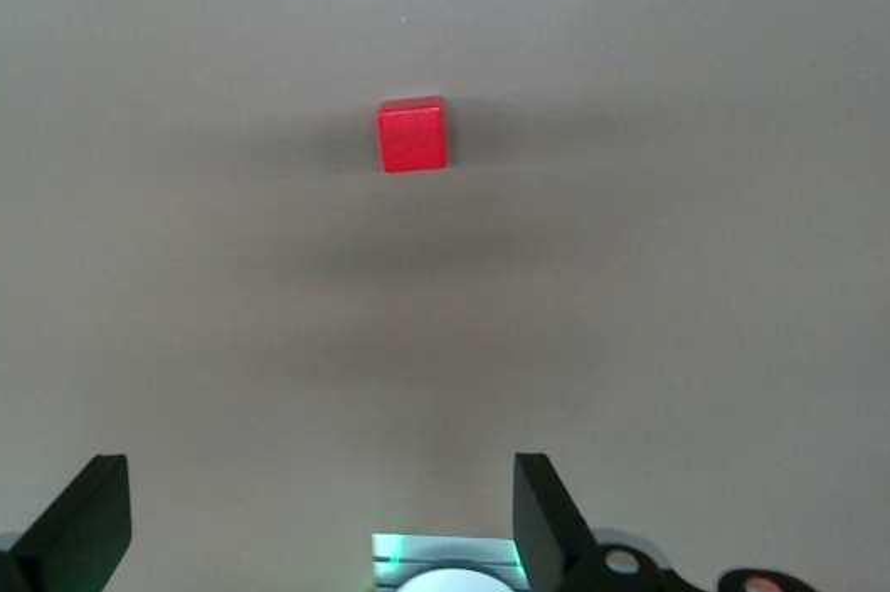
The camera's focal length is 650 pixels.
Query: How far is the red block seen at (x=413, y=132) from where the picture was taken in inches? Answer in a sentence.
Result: The camera sees the red block seen at (x=413, y=132) at a depth of 19.5 inches.
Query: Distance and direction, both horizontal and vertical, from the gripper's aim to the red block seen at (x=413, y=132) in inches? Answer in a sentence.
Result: For the TCP to aim directly at the red block seen at (x=413, y=132), the required in-plane correction is 1.9 inches to the right and 4.0 inches up.
